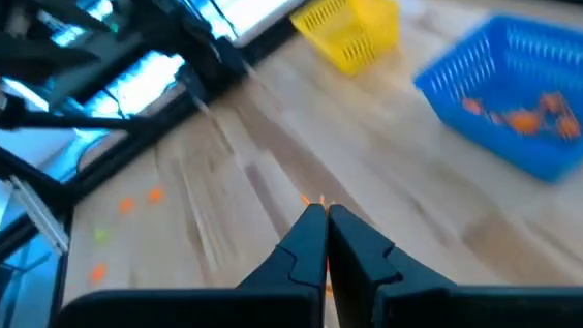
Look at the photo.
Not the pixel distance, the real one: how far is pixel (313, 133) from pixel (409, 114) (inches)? 4.8 inches
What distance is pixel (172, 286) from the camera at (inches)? 15.6 inches
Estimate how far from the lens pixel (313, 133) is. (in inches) 17.2 inches
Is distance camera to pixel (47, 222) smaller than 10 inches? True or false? false
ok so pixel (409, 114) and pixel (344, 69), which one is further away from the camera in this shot pixel (344, 69)
